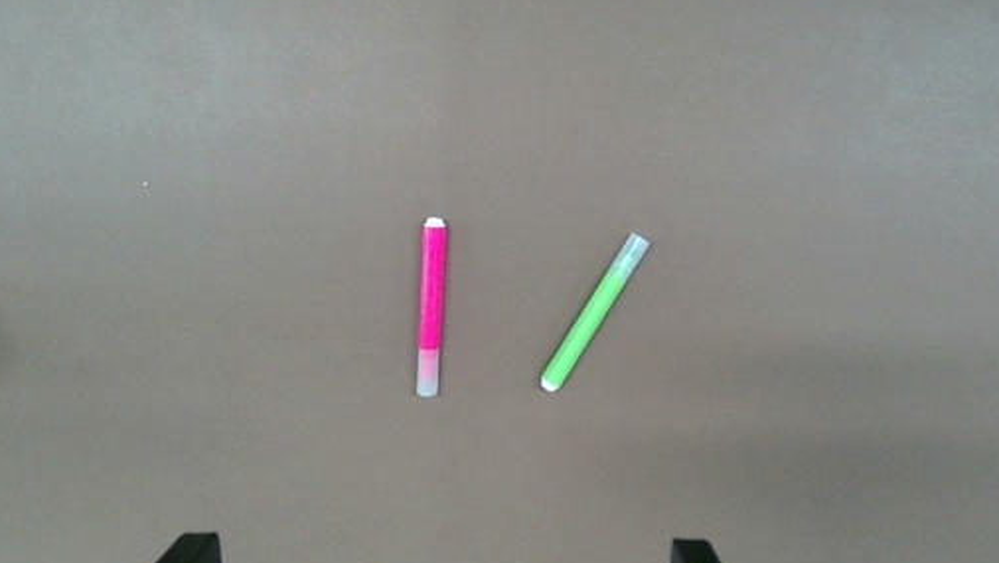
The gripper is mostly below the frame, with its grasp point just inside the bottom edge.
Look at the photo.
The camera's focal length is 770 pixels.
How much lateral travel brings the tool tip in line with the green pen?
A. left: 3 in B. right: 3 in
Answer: B.
